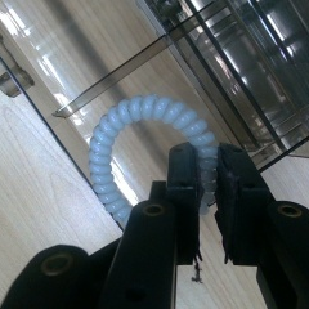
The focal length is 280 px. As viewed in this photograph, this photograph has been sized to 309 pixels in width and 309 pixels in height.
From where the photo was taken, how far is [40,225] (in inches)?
8.64

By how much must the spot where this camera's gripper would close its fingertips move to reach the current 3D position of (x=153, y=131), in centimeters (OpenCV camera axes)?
(-1.8, -2.4, 10.4)

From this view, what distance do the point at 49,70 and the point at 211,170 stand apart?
164mm

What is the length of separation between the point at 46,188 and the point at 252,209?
18.0cm

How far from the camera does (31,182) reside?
0.218 metres

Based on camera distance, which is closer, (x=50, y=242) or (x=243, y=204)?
(x=243, y=204)

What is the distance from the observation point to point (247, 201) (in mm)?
73

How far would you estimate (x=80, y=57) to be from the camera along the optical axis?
0.696 ft

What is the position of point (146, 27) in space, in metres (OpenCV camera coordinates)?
(-0.006, -0.095, 0.211)

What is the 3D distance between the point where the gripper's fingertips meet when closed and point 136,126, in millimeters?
112

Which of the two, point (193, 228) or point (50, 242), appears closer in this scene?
point (193, 228)

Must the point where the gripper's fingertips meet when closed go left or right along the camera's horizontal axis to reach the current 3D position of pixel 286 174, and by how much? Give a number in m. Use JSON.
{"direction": "right", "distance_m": 0.087}

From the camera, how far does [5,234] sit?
0.723 ft

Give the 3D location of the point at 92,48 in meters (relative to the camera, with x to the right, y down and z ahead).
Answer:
(-0.046, -0.079, 0.212)

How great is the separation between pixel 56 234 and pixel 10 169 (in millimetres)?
60

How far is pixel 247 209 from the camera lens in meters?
0.074

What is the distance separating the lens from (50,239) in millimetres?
220

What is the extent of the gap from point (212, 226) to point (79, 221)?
0.104 metres

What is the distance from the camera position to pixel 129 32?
21.1 cm

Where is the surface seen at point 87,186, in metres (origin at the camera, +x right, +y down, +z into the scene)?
(-0.051, 0.024, 0.218)

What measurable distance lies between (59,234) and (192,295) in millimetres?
114

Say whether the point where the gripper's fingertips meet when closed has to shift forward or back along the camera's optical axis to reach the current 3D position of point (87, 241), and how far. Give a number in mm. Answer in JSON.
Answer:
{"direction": "forward", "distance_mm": 108}

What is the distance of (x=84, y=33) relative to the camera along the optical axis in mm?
211

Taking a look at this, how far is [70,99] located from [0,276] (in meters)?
0.144
